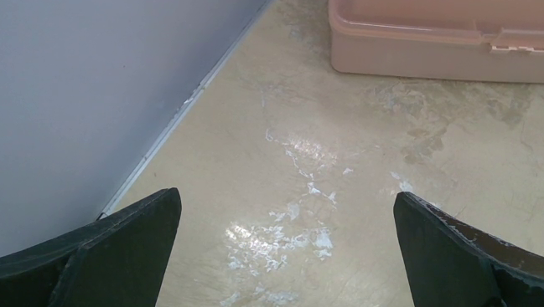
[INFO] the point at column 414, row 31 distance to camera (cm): 37.4
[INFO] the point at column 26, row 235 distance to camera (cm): 38.9
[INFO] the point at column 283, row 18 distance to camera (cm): 52.6
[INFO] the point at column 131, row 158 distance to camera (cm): 45.8
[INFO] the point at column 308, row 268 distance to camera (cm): 41.0
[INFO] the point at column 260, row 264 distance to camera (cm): 41.3
